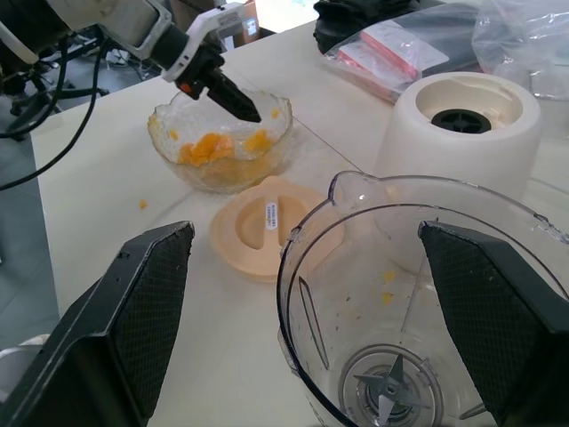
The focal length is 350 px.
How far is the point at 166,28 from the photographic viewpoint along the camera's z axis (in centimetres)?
33.8

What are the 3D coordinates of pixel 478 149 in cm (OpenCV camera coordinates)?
(14.0, -4.4, 24.9)

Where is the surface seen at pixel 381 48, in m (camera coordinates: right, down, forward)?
(0.158, -0.259, 0.557)

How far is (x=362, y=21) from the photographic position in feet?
2.054

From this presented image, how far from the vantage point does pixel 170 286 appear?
3.20 inches

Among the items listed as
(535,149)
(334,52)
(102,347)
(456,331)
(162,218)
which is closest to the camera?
(102,347)

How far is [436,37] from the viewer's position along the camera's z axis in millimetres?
546

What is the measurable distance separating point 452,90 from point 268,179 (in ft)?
0.694

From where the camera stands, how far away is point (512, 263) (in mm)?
69

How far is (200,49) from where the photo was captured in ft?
1.180

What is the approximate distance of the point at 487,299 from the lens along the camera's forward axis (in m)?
0.070

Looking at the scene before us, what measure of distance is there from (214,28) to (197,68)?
0.152ft

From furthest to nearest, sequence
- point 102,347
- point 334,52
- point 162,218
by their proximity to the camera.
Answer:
point 334,52, point 162,218, point 102,347

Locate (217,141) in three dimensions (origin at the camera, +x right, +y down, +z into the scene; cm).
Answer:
(-8.4, -9.1, 46.0)

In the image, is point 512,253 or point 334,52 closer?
point 512,253

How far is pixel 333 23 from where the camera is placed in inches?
25.70

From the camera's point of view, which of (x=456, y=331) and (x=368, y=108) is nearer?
(x=456, y=331)

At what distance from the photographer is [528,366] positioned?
0.198ft

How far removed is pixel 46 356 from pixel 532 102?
332 mm

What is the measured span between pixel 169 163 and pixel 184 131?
0.315 feet

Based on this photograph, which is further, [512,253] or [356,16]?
[356,16]

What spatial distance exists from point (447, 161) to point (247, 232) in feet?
0.677

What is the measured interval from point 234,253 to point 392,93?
0.345m
